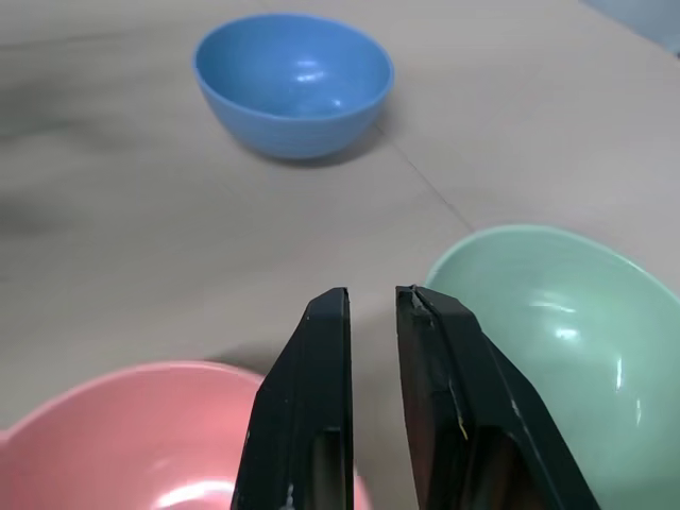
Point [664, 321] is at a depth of 19cm.
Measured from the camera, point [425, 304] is 8cm away.
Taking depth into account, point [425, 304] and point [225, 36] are 26cm apart.
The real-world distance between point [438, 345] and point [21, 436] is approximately 14cm.
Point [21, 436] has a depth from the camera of 13cm.
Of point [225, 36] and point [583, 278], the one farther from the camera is point [225, 36].
